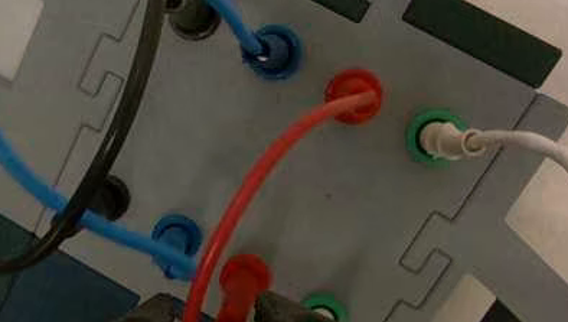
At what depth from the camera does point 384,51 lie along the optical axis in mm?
163

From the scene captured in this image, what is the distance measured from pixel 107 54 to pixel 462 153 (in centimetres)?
9.4

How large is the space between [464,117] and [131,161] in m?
0.09

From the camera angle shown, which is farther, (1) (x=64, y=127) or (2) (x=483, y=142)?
(1) (x=64, y=127)

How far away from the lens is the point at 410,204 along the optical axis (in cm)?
16.8

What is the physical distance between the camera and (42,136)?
0.17 meters

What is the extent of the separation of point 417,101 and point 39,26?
104 mm

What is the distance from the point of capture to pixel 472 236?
0.551 feet

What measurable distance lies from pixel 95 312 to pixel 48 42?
8.0 centimetres

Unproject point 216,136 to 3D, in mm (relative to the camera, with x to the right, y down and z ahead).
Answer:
(-19, -7, 168)

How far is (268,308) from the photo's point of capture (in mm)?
125

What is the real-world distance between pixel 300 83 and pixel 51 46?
2.75 inches

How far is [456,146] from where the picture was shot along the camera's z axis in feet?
0.48

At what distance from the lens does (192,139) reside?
0.17m

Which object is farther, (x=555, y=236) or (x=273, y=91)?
(x=555, y=236)

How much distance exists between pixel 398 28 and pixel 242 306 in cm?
8.2

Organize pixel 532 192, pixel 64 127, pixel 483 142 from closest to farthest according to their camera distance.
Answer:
pixel 483 142, pixel 64 127, pixel 532 192

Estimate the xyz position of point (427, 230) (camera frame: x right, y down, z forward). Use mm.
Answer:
(37, 19, 168)

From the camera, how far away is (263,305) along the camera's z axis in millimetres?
129

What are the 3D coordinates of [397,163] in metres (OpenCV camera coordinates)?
(0.028, 0.001, 0.167)

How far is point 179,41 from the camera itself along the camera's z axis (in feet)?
0.54

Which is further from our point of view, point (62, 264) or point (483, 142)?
point (62, 264)

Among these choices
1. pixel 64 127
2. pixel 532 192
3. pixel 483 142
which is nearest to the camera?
pixel 483 142
